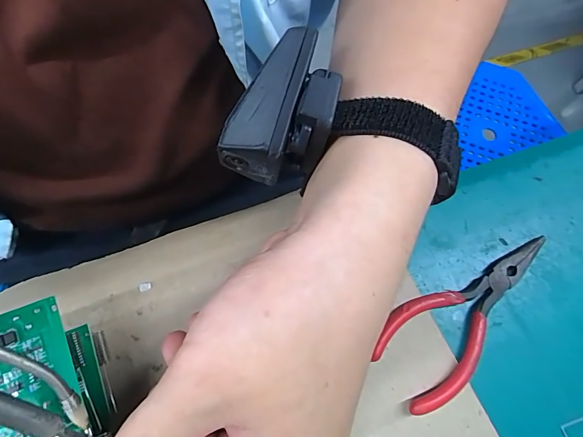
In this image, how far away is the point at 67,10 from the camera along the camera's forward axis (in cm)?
17.0

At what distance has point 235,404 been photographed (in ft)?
0.378

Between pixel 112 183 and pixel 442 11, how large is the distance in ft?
0.747

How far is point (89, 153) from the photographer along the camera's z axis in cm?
24.2

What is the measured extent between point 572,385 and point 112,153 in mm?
303

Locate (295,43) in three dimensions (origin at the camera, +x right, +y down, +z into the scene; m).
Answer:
(0.002, -0.079, 0.173)

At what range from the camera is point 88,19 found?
18.0cm

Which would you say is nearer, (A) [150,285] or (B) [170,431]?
(B) [170,431]

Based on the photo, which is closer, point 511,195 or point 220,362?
point 220,362

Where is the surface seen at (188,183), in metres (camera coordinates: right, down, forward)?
(-0.082, -0.028, 0.304)

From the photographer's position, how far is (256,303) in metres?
0.119

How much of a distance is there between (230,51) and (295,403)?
0.177 meters

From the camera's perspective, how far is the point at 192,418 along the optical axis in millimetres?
115

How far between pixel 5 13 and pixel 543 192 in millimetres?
313

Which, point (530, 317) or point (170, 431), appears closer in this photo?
point (170, 431)

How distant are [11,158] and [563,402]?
34.9cm

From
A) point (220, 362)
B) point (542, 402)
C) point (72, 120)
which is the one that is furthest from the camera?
point (72, 120)

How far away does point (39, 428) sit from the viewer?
0.127 m

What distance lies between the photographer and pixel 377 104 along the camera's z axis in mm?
160

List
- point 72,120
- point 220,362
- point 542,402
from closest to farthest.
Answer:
point 220,362 < point 542,402 < point 72,120

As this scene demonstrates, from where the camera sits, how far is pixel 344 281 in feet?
0.410

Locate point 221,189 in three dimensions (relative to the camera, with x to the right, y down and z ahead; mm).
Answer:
(-64, -26, 346)

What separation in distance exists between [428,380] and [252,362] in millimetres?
128
